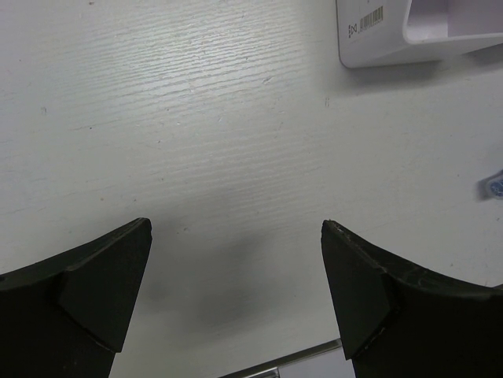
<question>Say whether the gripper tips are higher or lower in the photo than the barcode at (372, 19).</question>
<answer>lower</answer>
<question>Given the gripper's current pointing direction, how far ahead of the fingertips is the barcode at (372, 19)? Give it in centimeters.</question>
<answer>11.0</answer>
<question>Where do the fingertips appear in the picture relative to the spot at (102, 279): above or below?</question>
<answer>above</answer>
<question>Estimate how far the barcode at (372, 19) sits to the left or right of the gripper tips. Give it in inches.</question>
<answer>right 3.1</answer>
